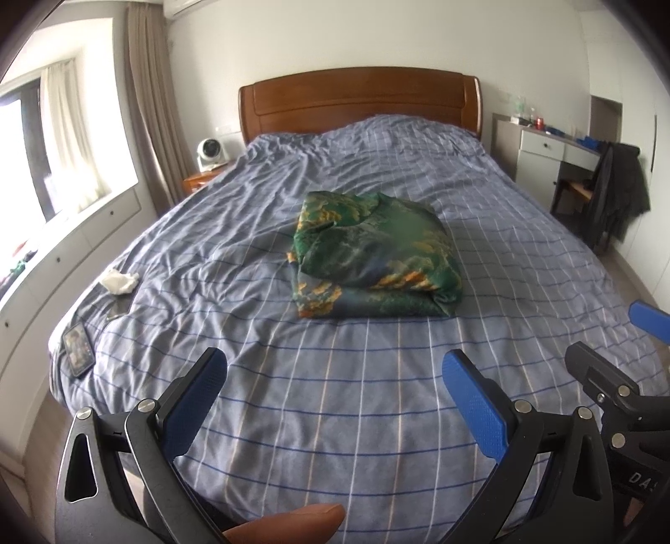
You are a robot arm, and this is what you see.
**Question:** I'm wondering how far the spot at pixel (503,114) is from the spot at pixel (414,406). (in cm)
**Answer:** 227.7

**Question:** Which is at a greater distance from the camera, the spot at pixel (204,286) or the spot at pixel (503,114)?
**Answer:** spot at pixel (503,114)

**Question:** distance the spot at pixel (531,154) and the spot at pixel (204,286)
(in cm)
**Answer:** 194.6

